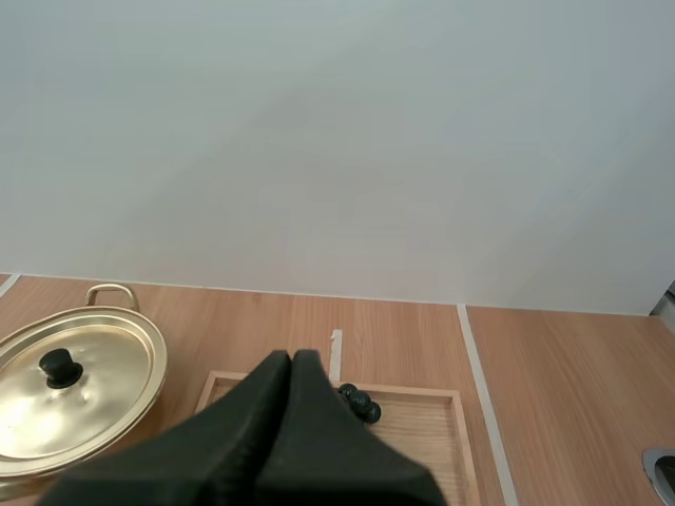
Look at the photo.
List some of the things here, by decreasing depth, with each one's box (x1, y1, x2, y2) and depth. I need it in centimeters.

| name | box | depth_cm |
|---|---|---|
| wooden tray | [197, 371, 480, 506] | 40.6 |
| dark green grape bunch | [338, 384, 382, 424] | 37.3 |
| gold pot with lid | [0, 284, 168, 501] | 34.9 |

